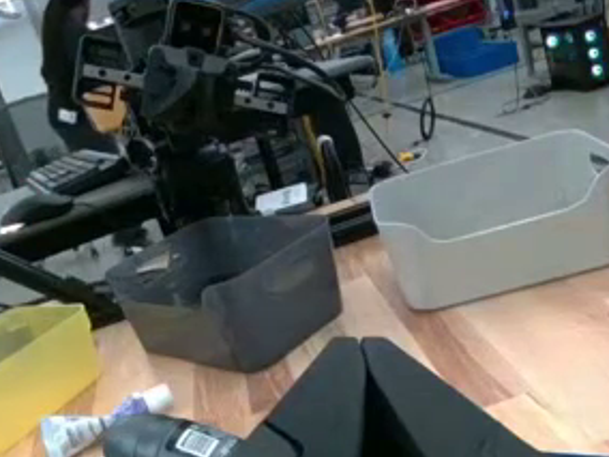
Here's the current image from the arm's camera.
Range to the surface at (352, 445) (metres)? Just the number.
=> 0.070
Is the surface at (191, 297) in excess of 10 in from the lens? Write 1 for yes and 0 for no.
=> 1
